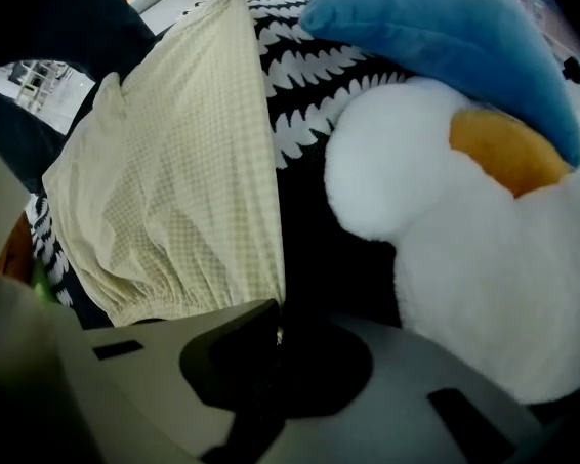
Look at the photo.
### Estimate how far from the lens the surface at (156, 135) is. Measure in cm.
11.7 cm.

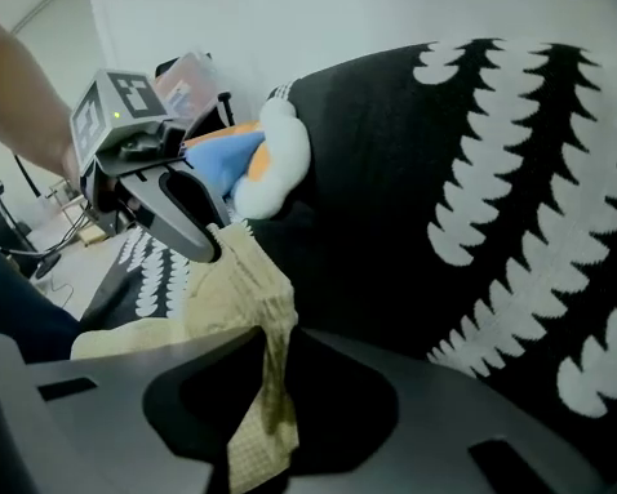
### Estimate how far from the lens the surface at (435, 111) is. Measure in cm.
12.6 cm.

